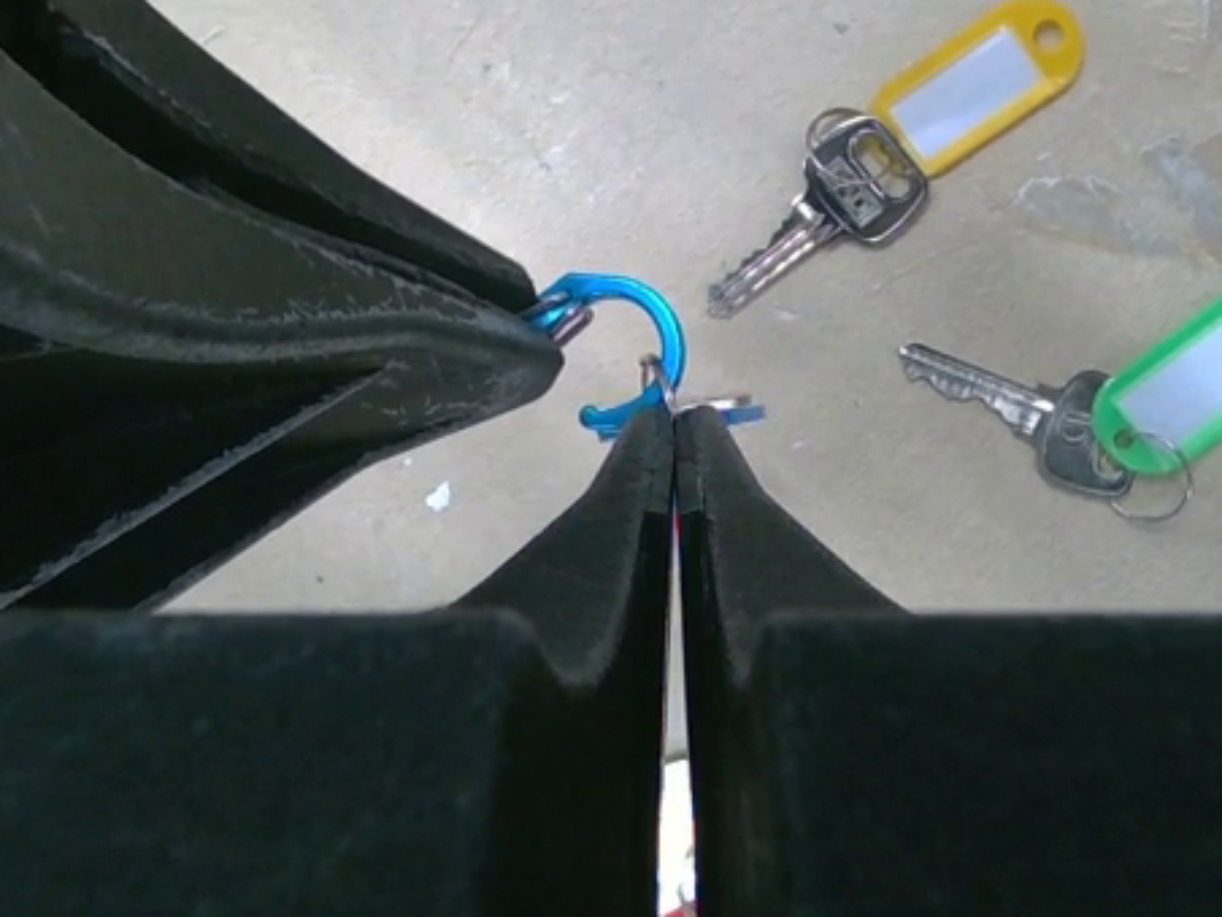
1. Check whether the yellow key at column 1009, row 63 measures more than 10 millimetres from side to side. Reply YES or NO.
YES
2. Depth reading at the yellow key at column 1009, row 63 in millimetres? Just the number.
221
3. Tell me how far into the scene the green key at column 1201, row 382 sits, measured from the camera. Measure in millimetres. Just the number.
213
